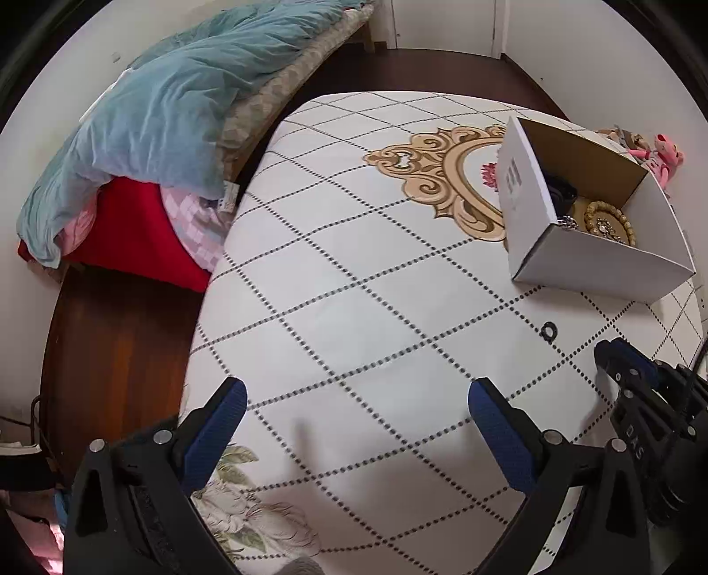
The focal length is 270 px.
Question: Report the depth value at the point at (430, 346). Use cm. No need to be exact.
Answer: 17 cm, roughly.

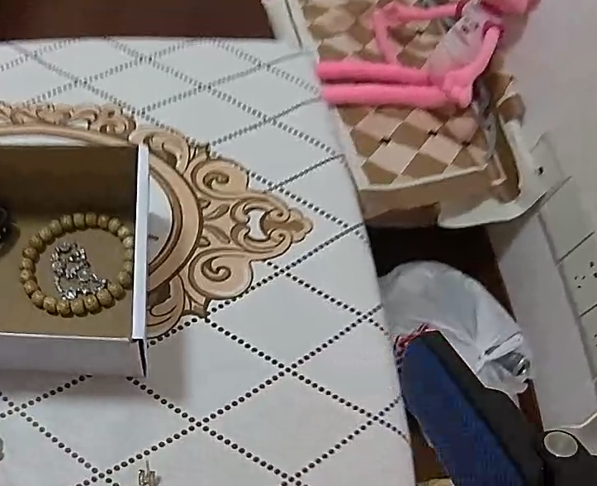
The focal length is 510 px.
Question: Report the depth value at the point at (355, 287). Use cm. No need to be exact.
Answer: 35 cm, roughly.

